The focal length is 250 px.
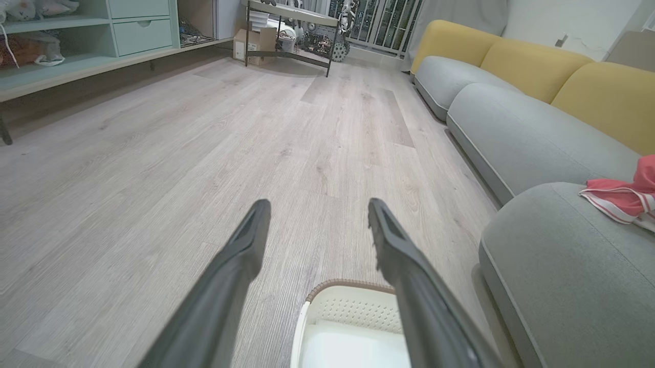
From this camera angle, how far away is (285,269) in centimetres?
63.9

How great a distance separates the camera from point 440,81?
1.978 meters

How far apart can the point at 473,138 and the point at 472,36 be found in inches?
71.91

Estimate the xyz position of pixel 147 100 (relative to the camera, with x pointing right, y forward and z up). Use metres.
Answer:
(-0.905, 1.252, 0.383)

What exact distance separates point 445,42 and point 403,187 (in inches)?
90.45

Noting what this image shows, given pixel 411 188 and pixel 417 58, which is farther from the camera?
pixel 417 58

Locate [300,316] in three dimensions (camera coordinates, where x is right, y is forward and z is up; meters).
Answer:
(-0.039, 0.395, -0.225)

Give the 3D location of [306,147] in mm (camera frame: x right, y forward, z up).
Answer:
(-87, 1169, 129)

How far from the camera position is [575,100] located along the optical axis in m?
1.433

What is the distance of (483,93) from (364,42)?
2775mm

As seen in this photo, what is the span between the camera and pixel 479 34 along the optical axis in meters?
2.502

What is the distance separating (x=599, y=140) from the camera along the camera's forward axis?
3.081 feet

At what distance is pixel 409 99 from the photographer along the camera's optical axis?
7.499 ft

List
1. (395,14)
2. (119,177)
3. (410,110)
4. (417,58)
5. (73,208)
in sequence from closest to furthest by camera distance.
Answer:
1. (73,208)
2. (119,177)
3. (410,110)
4. (417,58)
5. (395,14)

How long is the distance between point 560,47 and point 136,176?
3071 mm

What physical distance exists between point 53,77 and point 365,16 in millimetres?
3664

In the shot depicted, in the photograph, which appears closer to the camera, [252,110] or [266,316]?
[266,316]

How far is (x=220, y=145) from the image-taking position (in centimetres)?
104.0

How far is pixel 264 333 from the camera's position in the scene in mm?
508

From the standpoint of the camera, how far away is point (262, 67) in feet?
7.143

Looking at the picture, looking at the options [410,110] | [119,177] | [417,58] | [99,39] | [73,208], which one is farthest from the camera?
[417,58]

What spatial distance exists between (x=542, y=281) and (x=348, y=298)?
15.67 inches
